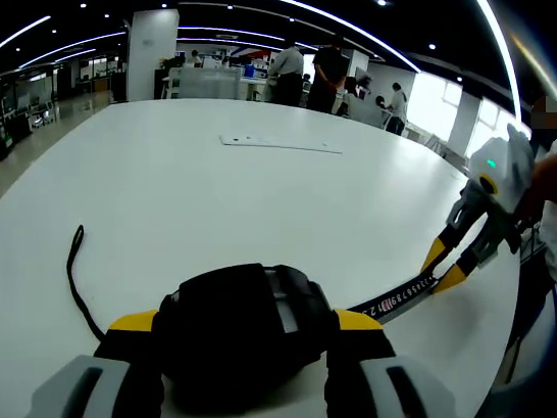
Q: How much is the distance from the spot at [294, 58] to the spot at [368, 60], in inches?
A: Roughly 204.0 inches.
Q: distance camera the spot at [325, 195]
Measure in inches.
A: Roughly 12.5 inches.
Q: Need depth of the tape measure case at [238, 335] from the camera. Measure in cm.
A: Roughly 6.9 centimeters.
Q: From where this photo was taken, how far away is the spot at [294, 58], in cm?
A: Roughly 232.7 centimeters.
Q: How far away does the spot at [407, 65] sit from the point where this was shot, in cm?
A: Roughly 438.9 centimeters.
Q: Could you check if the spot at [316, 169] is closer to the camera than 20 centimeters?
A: No.
